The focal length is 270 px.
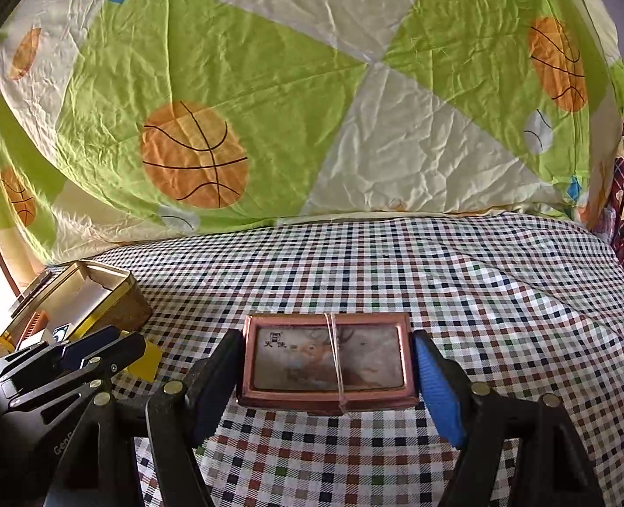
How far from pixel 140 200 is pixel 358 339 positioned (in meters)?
0.394

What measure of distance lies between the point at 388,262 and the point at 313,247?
9.3 cm

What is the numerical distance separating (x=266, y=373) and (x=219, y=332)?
142 millimetres

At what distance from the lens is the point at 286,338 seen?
107 mm

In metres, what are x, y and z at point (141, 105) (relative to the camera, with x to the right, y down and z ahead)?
(-0.227, -0.196, 0.262)

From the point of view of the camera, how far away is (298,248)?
32.6 cm

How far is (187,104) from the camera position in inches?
10.56

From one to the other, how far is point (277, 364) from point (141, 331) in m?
0.213

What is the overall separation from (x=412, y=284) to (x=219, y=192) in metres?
0.261

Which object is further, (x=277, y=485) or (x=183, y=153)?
(x=183, y=153)

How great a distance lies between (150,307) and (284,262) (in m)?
0.163

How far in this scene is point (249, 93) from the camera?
10.47 inches

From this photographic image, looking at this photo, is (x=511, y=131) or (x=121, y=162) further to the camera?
(x=121, y=162)

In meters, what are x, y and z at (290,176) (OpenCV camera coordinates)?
(-0.027, -0.096, 0.324)

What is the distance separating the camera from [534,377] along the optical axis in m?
0.127

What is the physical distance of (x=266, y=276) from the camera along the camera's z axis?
0.931ft

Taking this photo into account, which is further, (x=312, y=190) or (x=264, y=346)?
(x=312, y=190)

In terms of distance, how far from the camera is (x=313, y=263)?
0.292 m

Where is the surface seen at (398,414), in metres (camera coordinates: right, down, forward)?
(0.052, 0.098, 0.137)

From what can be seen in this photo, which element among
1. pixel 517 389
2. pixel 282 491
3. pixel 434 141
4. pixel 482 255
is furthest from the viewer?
pixel 434 141

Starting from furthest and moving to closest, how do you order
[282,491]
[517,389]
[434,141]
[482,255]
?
[434,141] → [482,255] → [517,389] → [282,491]

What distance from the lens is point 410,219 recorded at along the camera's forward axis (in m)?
0.340

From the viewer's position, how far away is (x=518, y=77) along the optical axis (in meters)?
0.219
